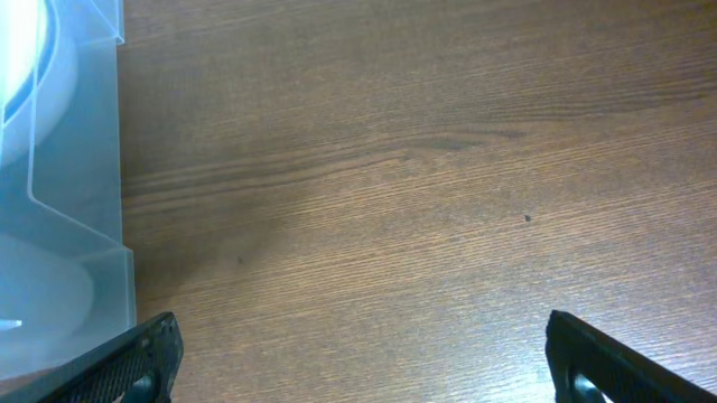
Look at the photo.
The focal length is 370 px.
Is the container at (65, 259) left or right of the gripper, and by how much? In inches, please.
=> 7.4 to the left
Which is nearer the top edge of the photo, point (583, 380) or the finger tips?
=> the finger tips
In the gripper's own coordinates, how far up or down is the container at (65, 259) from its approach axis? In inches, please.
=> 2.4 down
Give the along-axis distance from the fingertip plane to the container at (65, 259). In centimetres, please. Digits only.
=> 12.4
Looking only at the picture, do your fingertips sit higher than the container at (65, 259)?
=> no
